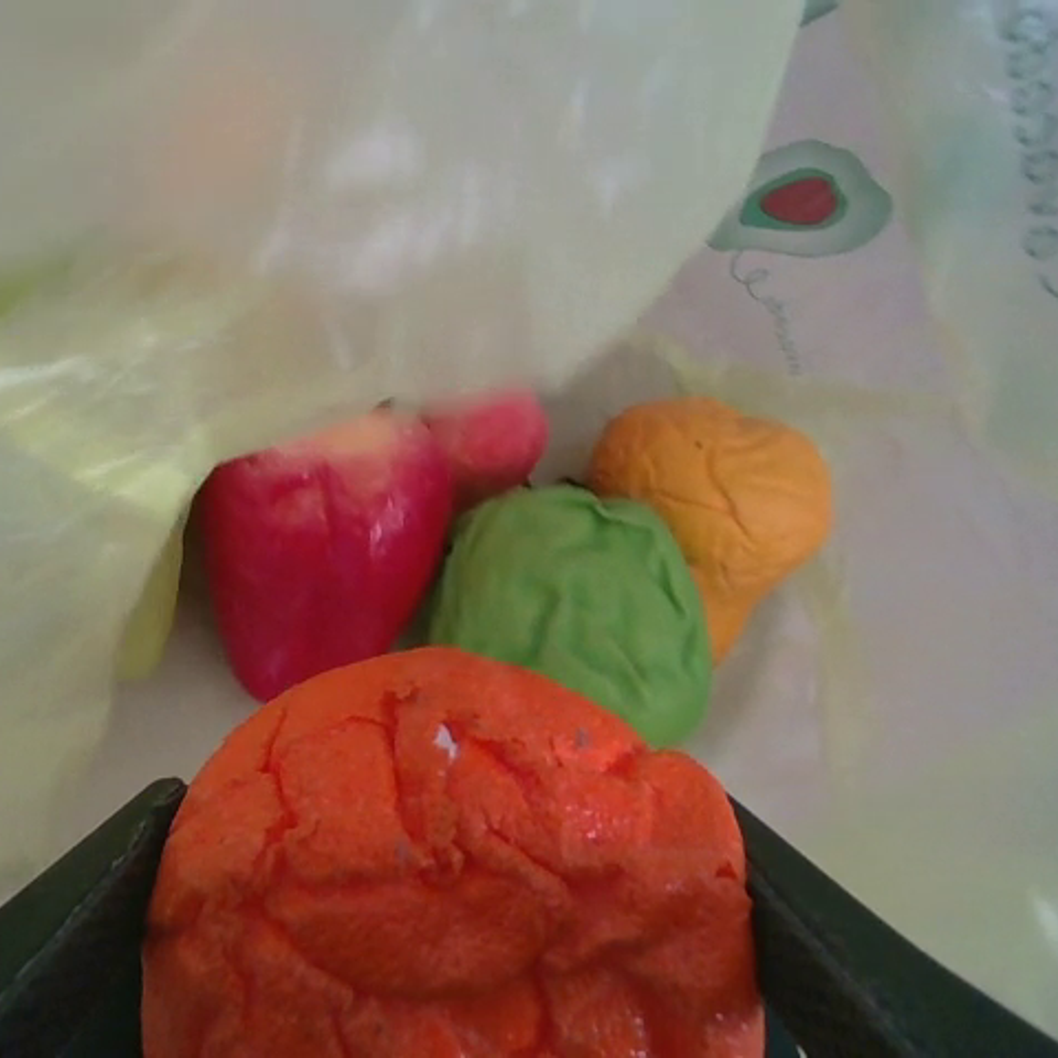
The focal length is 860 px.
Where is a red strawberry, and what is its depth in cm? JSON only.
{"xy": [325, 527], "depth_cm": 18.5}
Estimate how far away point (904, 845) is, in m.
0.282
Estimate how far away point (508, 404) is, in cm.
22.1
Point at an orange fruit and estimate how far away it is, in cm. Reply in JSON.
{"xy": [433, 858], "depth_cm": 7.7}
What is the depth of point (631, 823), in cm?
8.0
